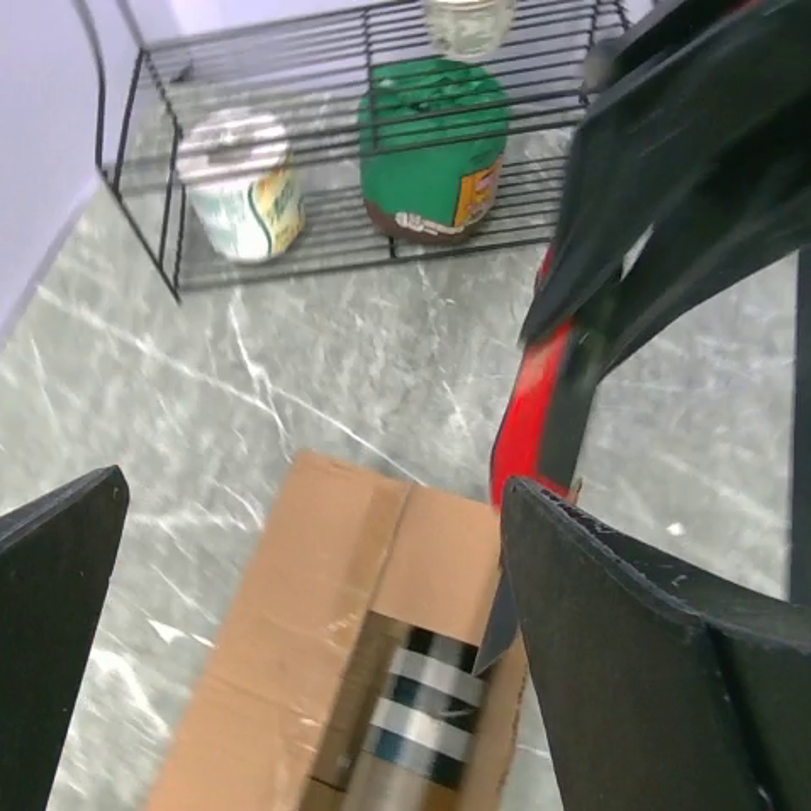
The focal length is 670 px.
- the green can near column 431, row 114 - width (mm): 119
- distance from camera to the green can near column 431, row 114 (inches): 19.9
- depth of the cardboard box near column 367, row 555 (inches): 15.6
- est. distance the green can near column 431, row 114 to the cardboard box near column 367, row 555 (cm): 33.6
